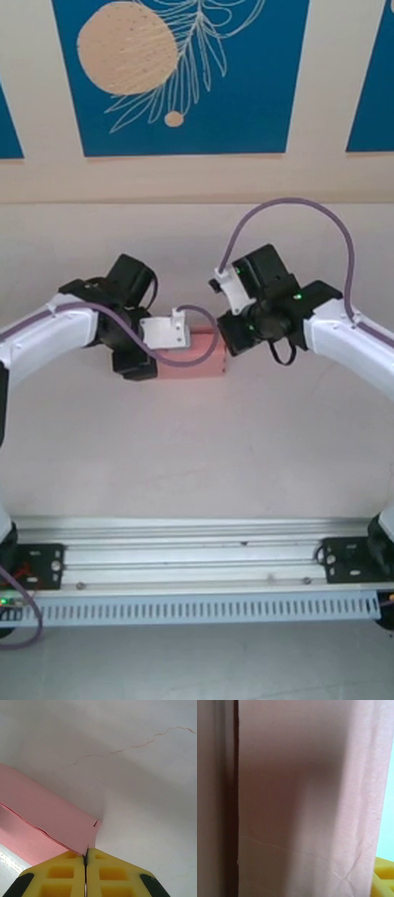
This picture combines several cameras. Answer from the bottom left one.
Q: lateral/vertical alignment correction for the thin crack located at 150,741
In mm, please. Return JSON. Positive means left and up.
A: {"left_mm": -88, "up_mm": 44}
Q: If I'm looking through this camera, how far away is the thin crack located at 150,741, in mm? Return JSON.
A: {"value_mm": 219}
